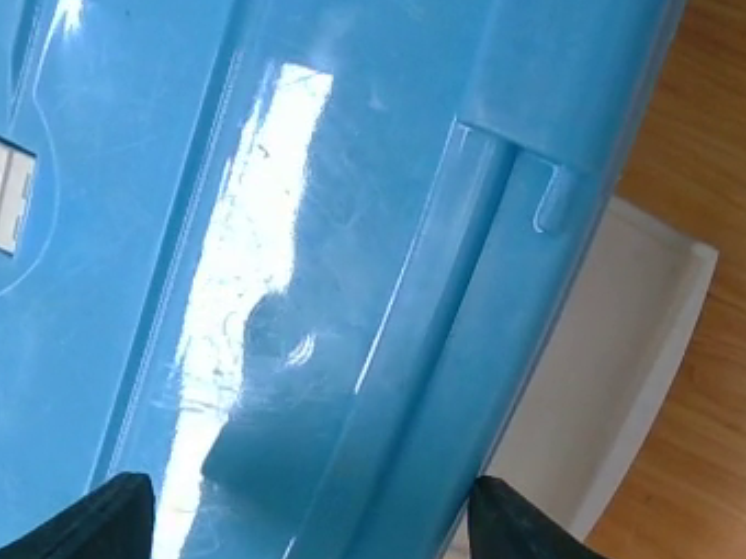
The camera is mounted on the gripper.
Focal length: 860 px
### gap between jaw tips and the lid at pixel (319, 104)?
The gap is 0.066 m.

